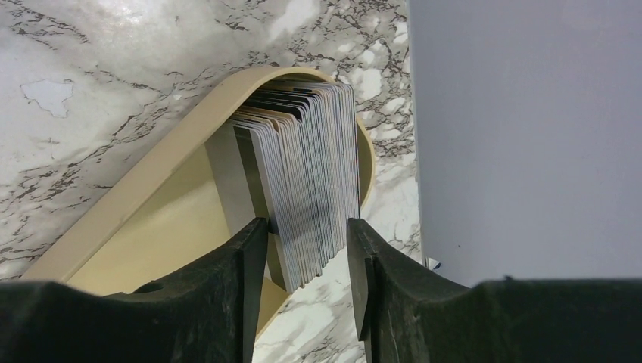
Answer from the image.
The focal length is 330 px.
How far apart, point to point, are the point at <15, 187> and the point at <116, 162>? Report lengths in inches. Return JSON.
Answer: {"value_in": 1.5}
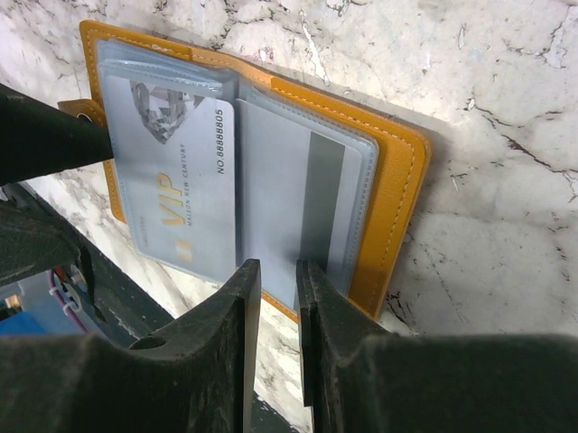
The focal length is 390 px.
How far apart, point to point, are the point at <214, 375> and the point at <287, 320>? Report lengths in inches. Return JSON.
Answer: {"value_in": 5.1}
